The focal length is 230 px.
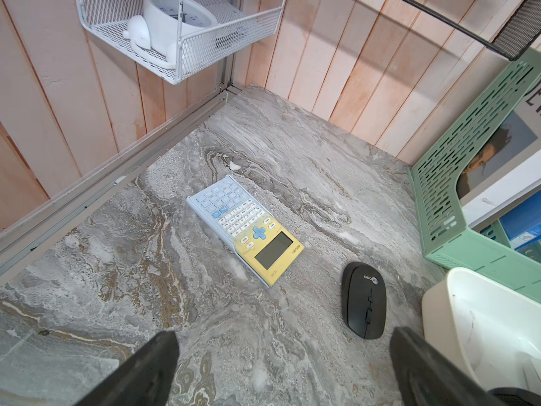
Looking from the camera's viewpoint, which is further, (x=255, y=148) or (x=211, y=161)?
(x=255, y=148)

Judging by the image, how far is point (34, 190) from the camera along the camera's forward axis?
0.31 m

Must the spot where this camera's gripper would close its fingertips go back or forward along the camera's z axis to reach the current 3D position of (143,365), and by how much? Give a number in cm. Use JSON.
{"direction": "back", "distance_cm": 1.7}

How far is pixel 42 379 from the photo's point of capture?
0.643ft

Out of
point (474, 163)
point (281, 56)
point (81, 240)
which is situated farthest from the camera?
point (281, 56)

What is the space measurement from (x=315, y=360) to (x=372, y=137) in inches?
19.93

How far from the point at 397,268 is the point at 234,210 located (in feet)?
0.90

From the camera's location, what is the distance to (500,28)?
0.39 meters

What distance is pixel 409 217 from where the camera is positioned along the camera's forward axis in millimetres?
446

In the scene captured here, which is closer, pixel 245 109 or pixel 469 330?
pixel 469 330

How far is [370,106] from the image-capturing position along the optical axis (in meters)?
0.54

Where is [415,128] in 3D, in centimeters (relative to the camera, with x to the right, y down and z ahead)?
(34.8, -16.8, 52.7)

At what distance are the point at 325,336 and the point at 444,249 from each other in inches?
10.15

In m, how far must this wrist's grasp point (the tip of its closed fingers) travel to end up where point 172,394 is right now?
0.18

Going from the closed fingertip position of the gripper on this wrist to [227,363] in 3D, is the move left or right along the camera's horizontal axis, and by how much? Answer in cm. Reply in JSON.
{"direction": "left", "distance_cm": 4.9}

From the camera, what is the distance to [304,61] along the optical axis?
535 mm

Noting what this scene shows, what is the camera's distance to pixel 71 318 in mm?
225

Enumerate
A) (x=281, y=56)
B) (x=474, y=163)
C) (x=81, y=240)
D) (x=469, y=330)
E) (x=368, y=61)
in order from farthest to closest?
1. (x=281, y=56)
2. (x=368, y=61)
3. (x=474, y=163)
4. (x=469, y=330)
5. (x=81, y=240)

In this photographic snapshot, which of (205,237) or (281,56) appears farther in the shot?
(281,56)

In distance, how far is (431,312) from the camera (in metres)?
0.29

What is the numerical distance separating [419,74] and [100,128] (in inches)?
23.65

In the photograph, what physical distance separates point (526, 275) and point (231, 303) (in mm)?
465

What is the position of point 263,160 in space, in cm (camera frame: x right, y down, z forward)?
(-1.2, -7.5, 43.2)

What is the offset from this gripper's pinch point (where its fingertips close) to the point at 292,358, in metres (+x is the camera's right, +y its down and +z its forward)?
(0.019, 0.108, 0.153)

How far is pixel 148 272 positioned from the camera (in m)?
0.27

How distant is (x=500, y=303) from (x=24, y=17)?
0.66 meters

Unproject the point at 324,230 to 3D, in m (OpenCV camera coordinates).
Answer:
(0.089, 0.043, 0.368)
